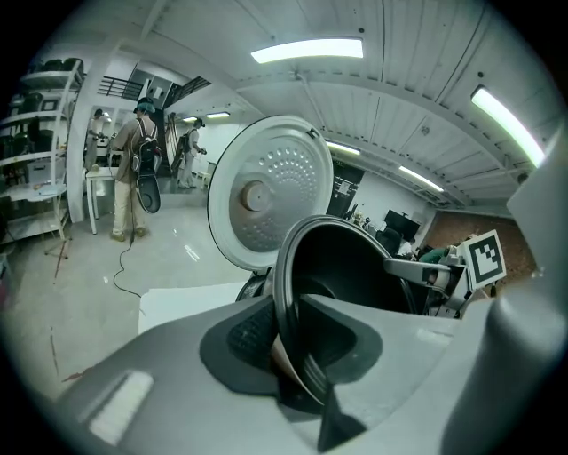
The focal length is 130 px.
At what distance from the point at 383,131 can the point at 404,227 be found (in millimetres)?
3132

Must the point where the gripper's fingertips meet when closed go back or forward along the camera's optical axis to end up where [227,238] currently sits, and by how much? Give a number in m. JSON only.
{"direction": "forward", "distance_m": 0.059}

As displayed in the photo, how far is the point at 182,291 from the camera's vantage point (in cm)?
33.1

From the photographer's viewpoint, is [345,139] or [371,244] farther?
[345,139]

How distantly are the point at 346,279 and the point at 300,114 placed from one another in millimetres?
3833

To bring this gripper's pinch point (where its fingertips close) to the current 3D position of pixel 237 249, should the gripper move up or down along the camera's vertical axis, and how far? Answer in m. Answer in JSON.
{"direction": "up", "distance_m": 0.024}

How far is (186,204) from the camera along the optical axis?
2.518m

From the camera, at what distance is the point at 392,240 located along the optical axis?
200.3 cm

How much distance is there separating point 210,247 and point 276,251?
1.772m

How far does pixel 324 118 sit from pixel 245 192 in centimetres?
357.2

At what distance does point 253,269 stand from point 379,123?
3150 millimetres

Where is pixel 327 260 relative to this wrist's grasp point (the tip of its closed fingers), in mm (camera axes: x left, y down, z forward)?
(-46, -12, 59)

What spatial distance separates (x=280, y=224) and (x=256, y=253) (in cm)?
6.8

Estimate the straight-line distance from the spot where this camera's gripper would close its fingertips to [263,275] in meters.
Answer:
0.148

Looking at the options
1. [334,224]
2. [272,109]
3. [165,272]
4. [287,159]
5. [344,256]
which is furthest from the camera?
[272,109]

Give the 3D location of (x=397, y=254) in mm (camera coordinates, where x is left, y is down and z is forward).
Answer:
(-3376, 767, 3353)

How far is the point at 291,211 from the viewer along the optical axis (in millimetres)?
257

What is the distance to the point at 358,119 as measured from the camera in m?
2.015

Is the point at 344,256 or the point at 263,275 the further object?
the point at 263,275

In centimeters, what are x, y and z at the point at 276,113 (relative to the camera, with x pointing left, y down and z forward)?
(24.8, -310.3, 292.6)

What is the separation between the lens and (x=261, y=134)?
0.459 ft

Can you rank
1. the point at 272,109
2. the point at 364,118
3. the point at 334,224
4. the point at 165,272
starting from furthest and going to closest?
the point at 272,109, the point at 364,118, the point at 165,272, the point at 334,224

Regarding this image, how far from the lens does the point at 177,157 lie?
3196mm

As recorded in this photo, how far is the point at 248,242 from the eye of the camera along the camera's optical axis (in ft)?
0.685

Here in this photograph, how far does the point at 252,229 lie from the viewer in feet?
0.672

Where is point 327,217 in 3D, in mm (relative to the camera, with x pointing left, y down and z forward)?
(-47, -14, 149)

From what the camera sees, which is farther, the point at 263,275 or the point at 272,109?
the point at 272,109
